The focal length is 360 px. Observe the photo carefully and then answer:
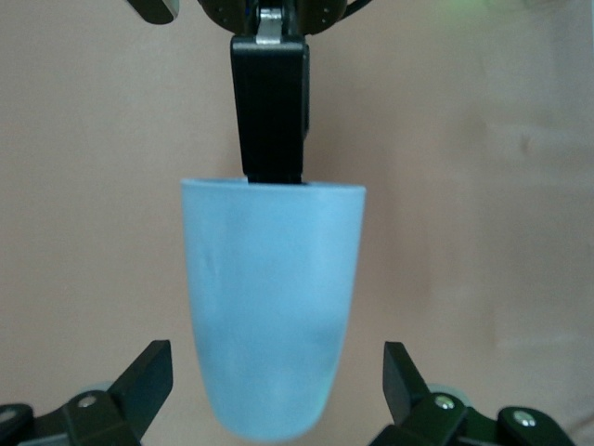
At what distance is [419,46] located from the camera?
0.549 m

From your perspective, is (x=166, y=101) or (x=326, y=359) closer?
(x=326, y=359)

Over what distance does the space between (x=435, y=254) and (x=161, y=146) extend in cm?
41.4

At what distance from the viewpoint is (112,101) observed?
1.486 ft

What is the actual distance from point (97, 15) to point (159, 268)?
0.332m

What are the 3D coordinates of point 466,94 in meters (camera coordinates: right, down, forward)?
(0.262, -0.208, 0.561)

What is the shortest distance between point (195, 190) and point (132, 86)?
1.305 ft

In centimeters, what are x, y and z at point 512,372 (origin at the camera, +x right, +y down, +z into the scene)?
(33.2, 22.6, 55.6)

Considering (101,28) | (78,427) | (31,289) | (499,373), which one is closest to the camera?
(78,427)

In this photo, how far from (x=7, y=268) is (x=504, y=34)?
786 mm

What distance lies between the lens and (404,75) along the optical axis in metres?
0.540

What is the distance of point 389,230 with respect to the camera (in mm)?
523

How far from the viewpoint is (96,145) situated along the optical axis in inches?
17.58

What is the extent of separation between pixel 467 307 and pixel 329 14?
0.493 meters

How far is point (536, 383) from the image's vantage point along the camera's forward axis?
564 millimetres

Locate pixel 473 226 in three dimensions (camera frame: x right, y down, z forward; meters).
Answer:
(0.268, -0.001, 0.552)

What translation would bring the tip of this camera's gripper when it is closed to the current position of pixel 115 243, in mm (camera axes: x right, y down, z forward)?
(-219, -41, 282)

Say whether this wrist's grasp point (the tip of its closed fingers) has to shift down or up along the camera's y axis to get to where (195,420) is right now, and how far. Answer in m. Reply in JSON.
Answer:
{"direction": "down", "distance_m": 0.184}

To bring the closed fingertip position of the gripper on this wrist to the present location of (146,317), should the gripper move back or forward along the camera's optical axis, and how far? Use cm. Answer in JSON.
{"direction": "forward", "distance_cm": 28.5}

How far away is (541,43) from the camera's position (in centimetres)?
59.7

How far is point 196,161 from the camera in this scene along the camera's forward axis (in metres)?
0.471

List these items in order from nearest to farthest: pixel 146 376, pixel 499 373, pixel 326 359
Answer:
pixel 146 376, pixel 326 359, pixel 499 373

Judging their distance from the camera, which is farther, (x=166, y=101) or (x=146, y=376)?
(x=166, y=101)

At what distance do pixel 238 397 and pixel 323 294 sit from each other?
2.43 inches

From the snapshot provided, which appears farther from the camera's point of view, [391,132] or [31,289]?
[391,132]

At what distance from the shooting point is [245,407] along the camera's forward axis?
0.523ft

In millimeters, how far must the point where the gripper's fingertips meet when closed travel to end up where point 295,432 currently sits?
34
